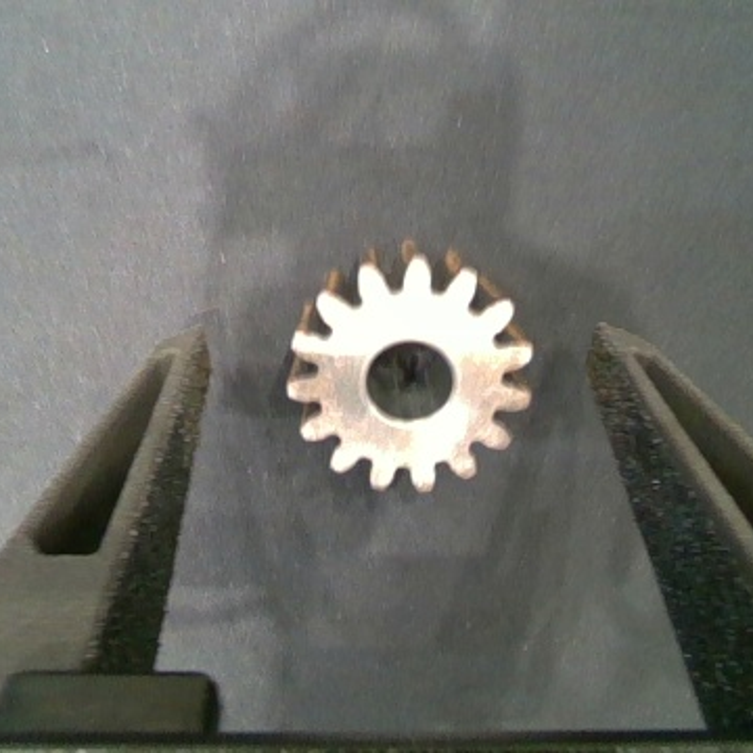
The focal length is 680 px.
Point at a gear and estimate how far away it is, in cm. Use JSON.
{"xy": [417, 321], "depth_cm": 11.3}
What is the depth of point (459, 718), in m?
0.17
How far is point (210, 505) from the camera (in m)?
0.15
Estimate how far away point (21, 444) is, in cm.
15.1
